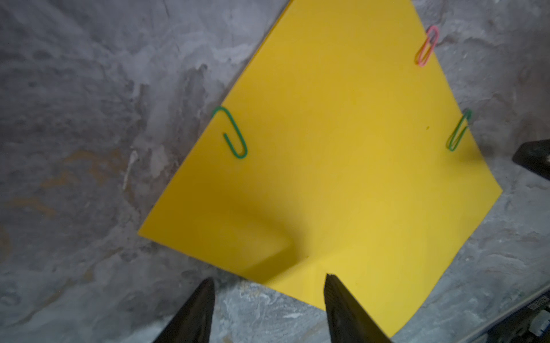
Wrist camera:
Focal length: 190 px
Next target the green paperclip at 467,113: what gripper-frame move gets the fingertips there? A rough figure will do. -> right 0.13 meters, up 0.07 meters, forward 0.07 meters
Next target the plain yellow sheet at 348,197: what gripper-frame move gets the fingertips there? A rough figure will do. -> right 0.04 meters, up 0.03 meters, forward 0.03 meters
Next target the pink-red paperclip at 432,32: what gripper-frame move gets the fingertips there? A rough figure will do. -> right 0.08 meters, up 0.11 meters, forward 0.06 meters
